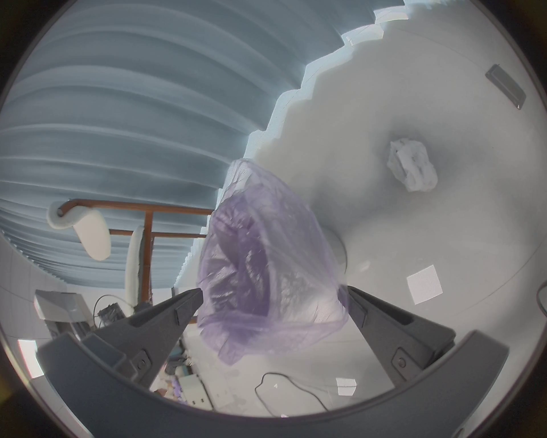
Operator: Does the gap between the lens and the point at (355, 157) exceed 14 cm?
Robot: yes
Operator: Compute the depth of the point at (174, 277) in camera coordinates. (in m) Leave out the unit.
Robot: 2.207
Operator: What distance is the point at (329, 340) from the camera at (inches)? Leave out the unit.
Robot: 11.5
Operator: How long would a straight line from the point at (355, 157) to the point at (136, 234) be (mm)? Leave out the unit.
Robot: 699
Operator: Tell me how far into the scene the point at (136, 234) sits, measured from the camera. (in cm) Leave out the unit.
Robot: 39.4
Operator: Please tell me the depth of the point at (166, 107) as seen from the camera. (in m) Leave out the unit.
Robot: 0.391
